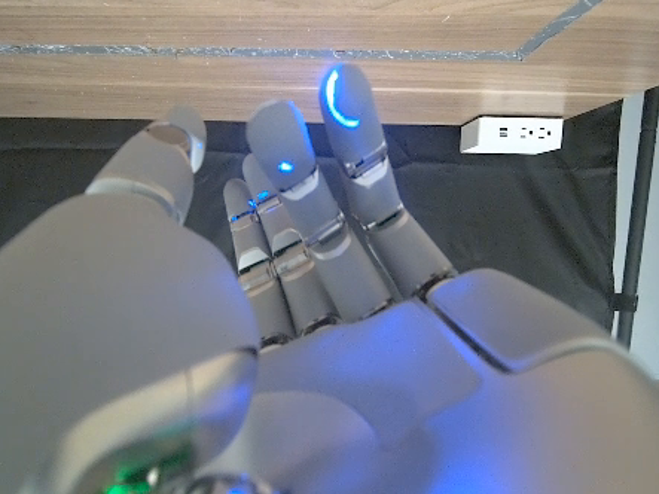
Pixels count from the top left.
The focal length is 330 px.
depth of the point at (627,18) About 28.7 centimeters.
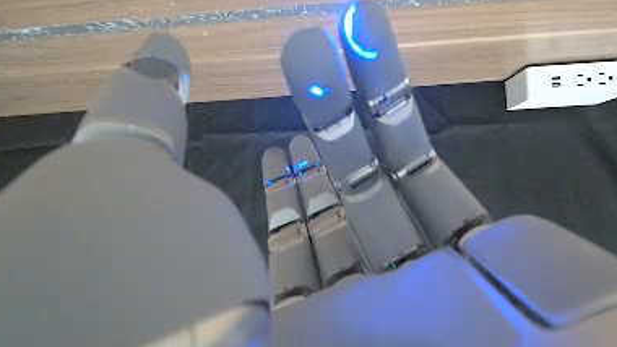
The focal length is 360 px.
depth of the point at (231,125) About 59.8 centimeters.
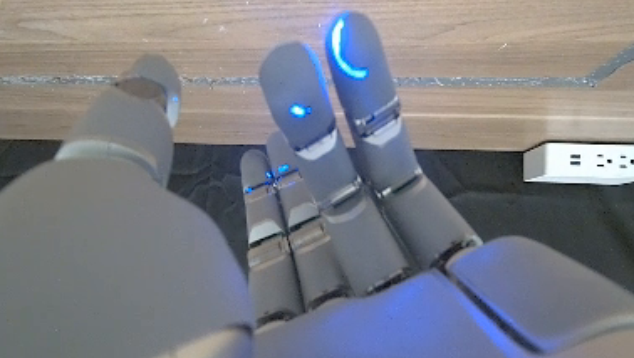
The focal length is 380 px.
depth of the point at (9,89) About 42.8 centimeters.
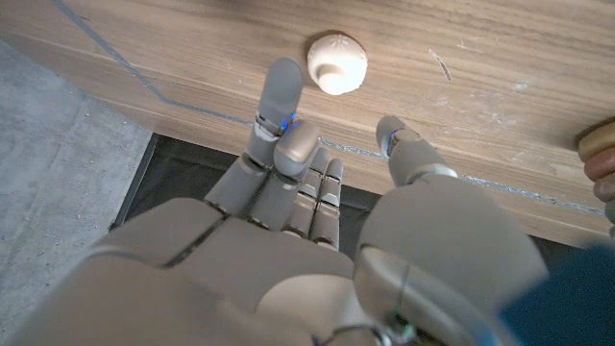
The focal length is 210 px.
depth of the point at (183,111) About 39.0 centimeters.
